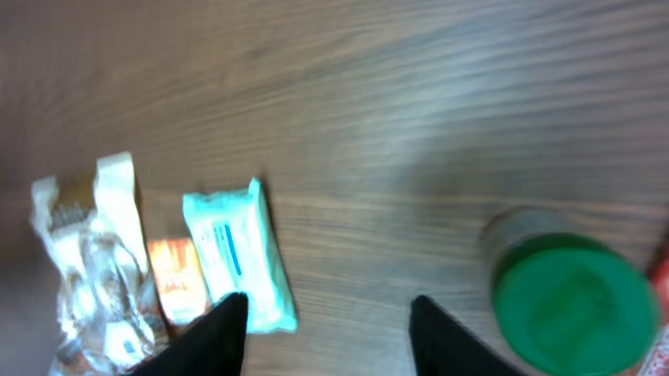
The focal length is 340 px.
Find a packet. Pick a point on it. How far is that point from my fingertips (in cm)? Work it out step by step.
Where the fingertips would meet: at (330, 310), depth ≈ 9.5 cm
Packet: at (226, 215), depth ≈ 27.8 cm
Forward = object depth − fingertip depth = 27.8 − 9.5 = 18.3 cm
Right of the fingertips ≈ -8.6 cm
Down from the fingertips ≈ -1.1 cm
Total distance = √(forward² + right² + down²) = √(18.3² + (-8.6)² + (-1.1)²) = 20.2 cm
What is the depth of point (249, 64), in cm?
27.6
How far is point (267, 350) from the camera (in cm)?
31.7
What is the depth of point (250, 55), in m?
0.275
